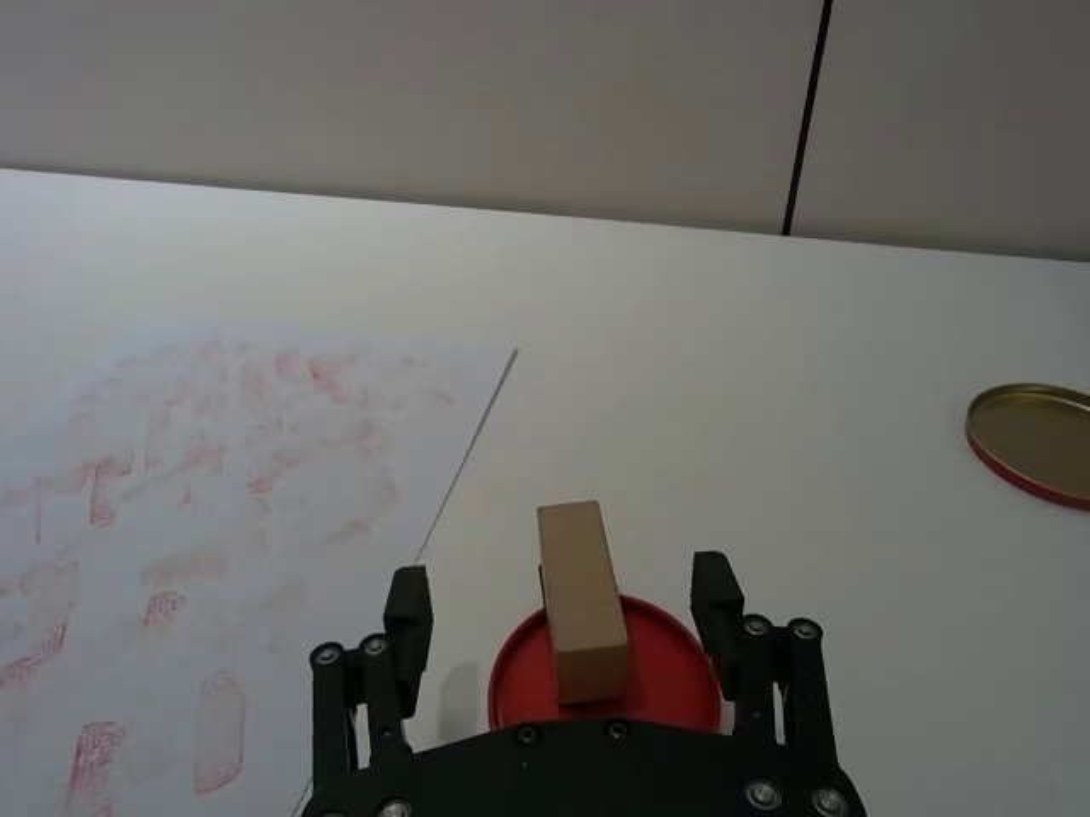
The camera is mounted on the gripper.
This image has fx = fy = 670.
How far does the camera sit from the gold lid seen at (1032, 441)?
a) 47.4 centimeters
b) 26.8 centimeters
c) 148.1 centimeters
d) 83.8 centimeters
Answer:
b) 26.8 centimeters
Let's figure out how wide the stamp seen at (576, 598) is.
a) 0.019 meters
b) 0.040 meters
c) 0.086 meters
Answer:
a) 0.019 meters
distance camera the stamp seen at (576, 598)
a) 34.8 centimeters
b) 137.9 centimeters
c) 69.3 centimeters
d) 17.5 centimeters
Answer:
d) 17.5 centimeters
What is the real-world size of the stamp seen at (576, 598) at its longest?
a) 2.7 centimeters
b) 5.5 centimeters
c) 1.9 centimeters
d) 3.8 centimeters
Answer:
b) 5.5 centimeters
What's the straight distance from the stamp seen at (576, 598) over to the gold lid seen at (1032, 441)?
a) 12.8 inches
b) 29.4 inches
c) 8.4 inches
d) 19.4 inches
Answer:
c) 8.4 inches
